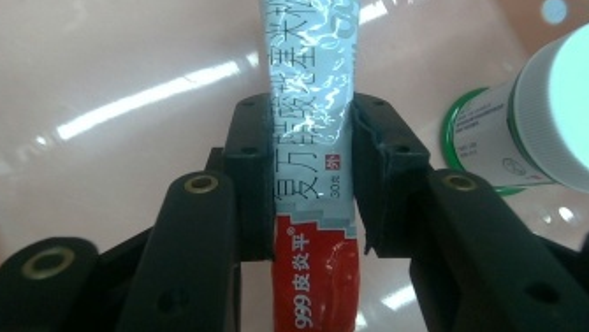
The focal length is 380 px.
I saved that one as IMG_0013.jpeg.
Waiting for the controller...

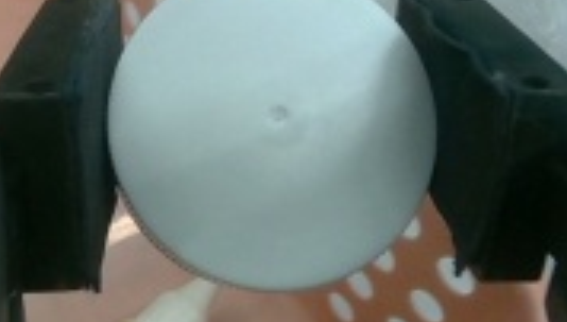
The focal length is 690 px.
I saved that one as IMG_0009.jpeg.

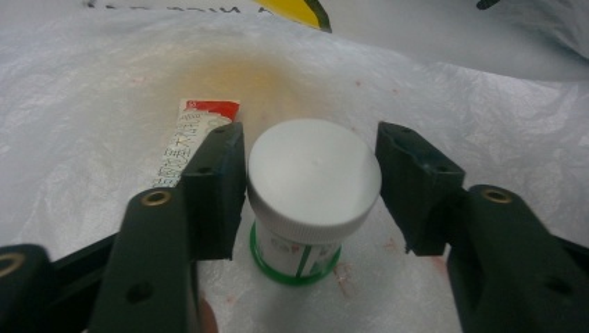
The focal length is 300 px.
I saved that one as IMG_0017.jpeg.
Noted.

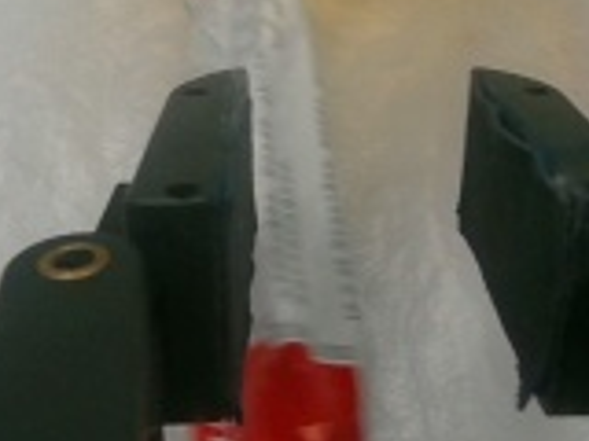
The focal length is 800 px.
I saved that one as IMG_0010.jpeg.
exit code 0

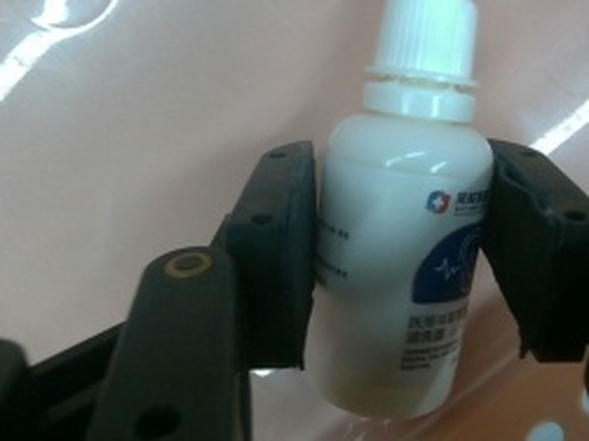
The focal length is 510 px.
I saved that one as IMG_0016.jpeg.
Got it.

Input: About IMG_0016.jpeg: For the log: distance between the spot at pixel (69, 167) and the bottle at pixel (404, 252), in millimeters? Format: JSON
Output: {"estimate_mm": 75}
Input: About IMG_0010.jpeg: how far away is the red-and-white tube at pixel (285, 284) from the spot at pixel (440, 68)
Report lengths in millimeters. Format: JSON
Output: {"estimate_mm": 79}
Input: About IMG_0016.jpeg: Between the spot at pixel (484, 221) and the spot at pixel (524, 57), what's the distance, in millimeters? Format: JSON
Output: {"estimate_mm": 37}
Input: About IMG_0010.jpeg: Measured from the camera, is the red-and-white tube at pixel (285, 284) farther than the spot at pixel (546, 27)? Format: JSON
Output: {"estimate": false}
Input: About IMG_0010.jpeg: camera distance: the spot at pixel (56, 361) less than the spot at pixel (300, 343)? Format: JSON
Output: {"estimate": true}
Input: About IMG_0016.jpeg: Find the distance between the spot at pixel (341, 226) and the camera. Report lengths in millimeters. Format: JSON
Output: {"estimate_mm": 92}
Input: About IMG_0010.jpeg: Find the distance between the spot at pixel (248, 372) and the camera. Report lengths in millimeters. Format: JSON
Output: {"estimate_mm": 96}
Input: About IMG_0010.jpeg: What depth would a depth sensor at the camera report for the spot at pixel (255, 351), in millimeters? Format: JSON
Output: {"estimate_mm": 97}
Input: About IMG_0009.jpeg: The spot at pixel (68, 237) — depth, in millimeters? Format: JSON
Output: {"estimate_mm": 73}
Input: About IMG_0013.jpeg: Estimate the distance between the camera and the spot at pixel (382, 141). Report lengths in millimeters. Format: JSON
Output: {"estimate_mm": 83}
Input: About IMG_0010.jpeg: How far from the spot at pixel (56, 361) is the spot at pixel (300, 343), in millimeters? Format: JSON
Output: {"estimate_mm": 38}
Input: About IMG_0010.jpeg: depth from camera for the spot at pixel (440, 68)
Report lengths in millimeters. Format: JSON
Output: {"estimate_mm": 162}
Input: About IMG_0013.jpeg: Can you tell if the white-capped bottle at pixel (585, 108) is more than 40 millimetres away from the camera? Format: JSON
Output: {"estimate": true}
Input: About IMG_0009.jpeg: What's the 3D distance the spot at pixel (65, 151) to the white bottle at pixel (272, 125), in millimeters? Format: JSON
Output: {"estimate_mm": 22}
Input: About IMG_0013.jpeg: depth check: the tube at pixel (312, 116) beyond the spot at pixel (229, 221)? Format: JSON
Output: {"estimate": true}
